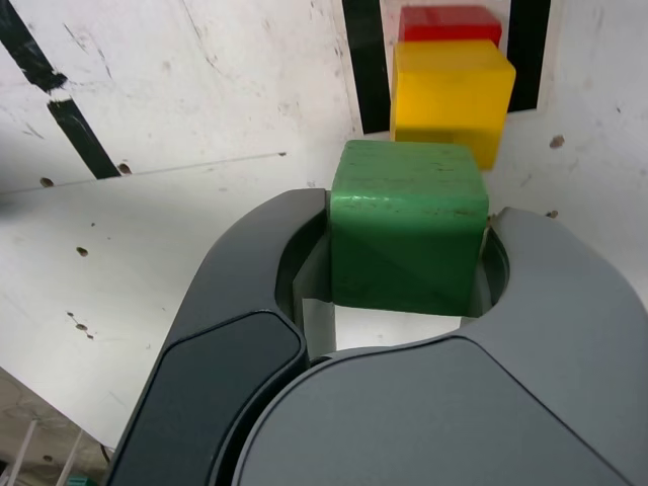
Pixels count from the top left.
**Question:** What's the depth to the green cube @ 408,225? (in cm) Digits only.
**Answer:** 9.9

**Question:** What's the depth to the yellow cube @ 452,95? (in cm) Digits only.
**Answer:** 13.7

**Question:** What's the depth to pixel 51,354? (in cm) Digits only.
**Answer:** 45.2

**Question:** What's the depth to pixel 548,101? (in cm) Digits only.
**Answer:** 21.2

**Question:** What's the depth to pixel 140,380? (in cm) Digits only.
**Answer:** 47.1

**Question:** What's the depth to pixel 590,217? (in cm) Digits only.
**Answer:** 25.8

